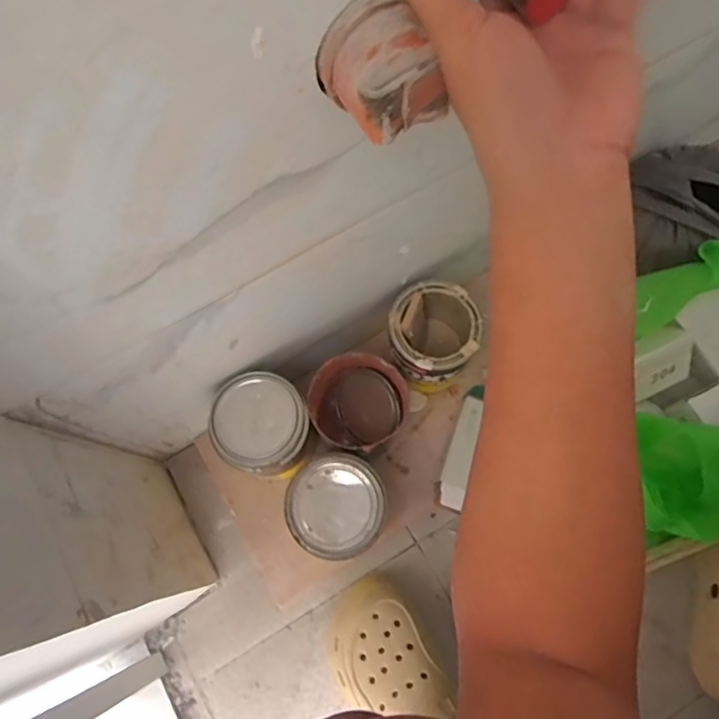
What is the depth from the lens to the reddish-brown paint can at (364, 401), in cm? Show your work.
Opposite edges: (306, 401), (408, 401)
True size parallel to the image plane ≈ 12.2 cm
Size in pixels = 408 − 306 = 102 px
Focal length ≈ 540 px
Distance = focal length × true size / size in pixels = 540 × 12.2 / 102 = 64.6 cm
